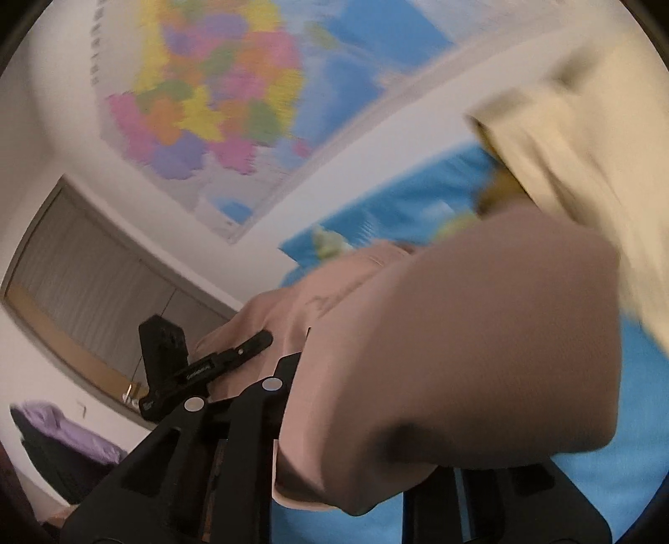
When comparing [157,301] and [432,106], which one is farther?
[157,301]

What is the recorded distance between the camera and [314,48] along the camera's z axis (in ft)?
0.754

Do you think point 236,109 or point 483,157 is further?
point 236,109

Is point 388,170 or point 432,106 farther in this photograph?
point 388,170

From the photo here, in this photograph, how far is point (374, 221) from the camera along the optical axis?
441 mm

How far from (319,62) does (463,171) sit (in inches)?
9.13

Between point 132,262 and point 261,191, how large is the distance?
3.799ft

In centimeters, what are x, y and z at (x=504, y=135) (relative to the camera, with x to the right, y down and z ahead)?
(12.4, -9.9, 13.9)

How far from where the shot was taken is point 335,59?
0.238 m

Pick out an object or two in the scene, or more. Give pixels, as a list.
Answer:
- blue bed sheet (619, 486)
- cream garment (586, 134)
- grey cupboard (96, 272)

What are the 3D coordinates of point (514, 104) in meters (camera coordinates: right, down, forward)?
(0.127, -0.118, 0.120)

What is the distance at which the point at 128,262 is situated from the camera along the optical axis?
1.120 metres

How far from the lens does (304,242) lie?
1.960ft

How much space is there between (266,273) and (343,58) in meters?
0.749

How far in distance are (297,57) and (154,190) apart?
26.23 inches

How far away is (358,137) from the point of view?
334 mm

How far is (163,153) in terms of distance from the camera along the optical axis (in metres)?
0.485

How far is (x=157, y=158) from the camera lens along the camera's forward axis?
50.8 cm
